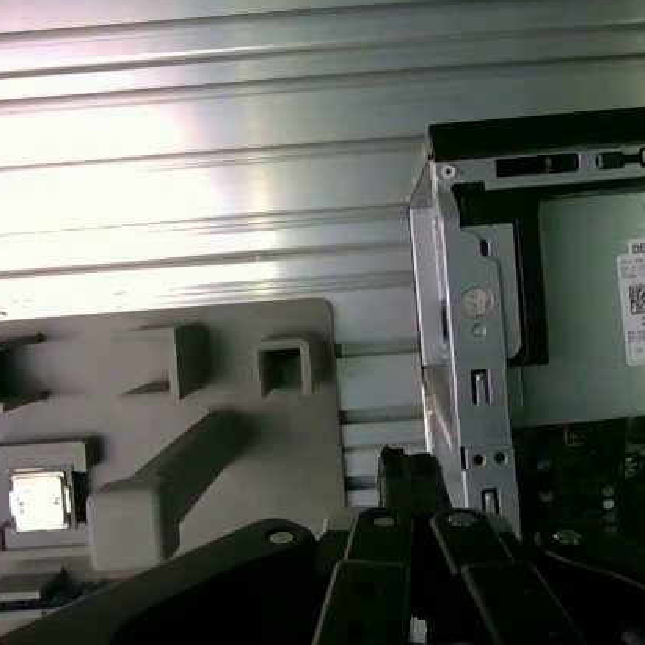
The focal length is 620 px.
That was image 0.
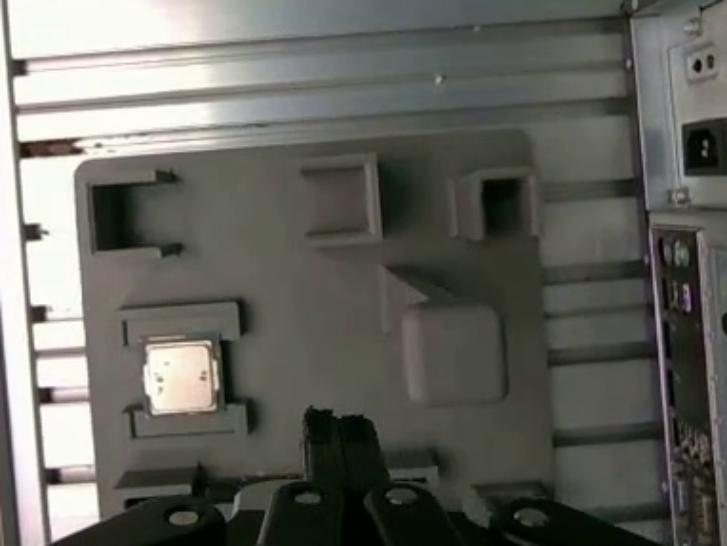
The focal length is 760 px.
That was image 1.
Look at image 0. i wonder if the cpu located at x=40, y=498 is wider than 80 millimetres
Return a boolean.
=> false
